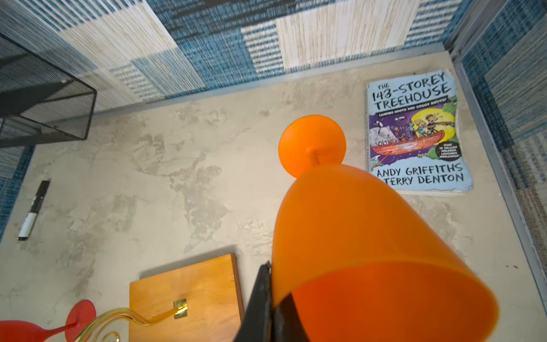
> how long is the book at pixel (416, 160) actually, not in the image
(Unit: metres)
0.201
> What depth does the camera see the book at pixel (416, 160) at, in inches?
12.1
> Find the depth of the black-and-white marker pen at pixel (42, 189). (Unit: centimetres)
52.0
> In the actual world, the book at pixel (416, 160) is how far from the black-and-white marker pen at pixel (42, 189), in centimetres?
88.0
